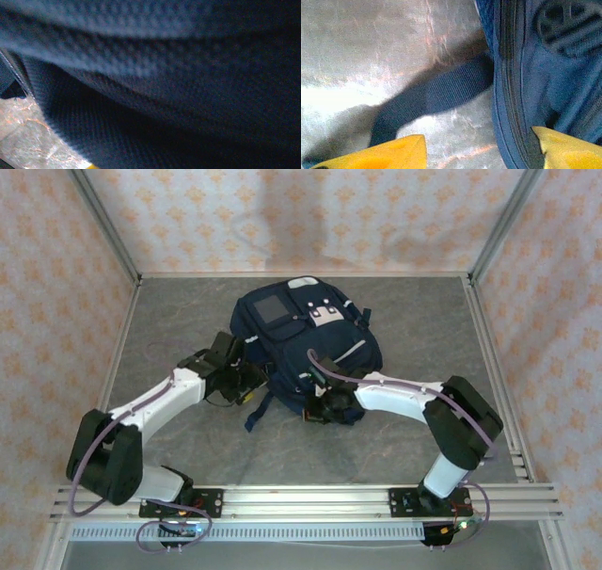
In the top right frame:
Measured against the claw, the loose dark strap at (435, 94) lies left.
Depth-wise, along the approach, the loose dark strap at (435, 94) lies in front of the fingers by 0.059 meters.
